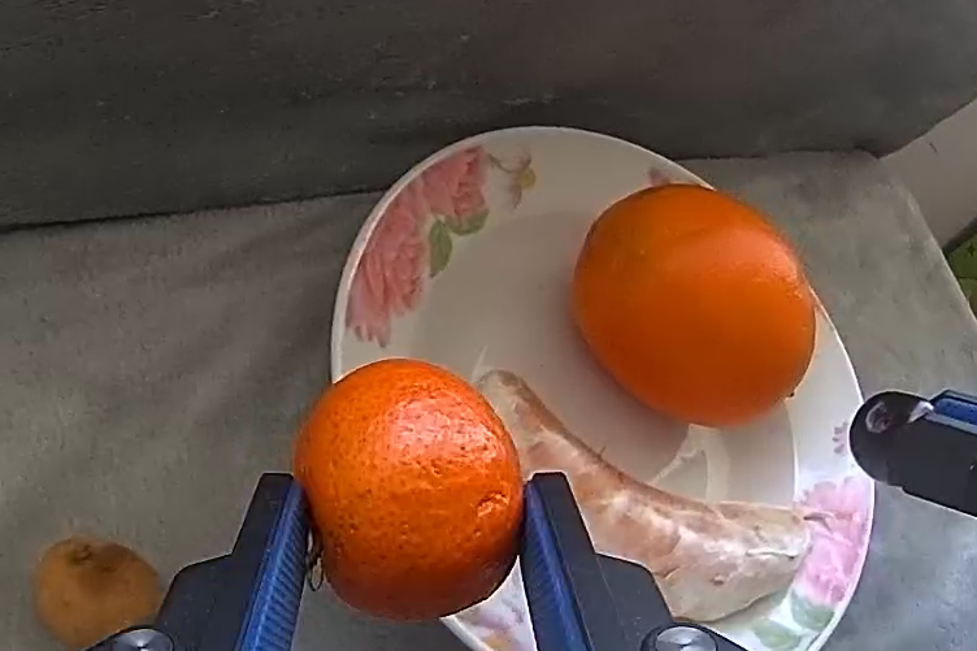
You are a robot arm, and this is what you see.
**On a centred gripper, which side is a bumper pad against the brown fruit at (94,589) least needed, right or left?**
right

**If the image is read out row by row starting from the top, is the brown fruit at (94,589) reached before the mandarin at (411,485)?**
no

**If the mandarin at (411,485) were packed so it is in the same image column as the brown fruit at (94,589), would that mean pushing it right?**
no

